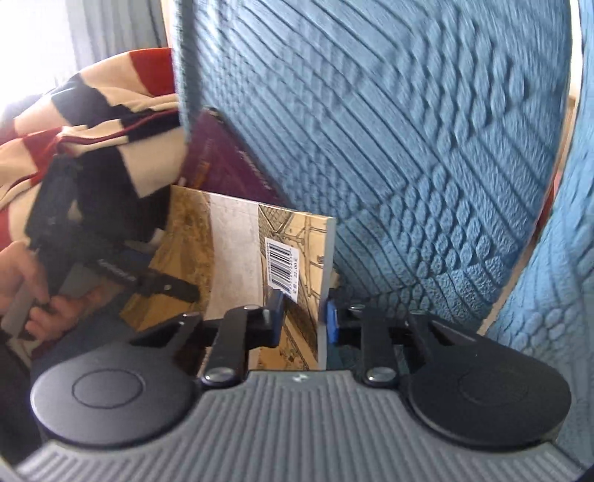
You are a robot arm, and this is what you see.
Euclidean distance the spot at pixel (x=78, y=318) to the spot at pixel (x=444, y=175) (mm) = 418
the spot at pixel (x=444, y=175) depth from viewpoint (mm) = 129
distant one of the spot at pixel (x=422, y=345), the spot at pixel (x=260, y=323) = spot at pixel (x=260, y=323)
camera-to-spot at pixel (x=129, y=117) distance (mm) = 322
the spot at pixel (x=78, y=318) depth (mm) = 265
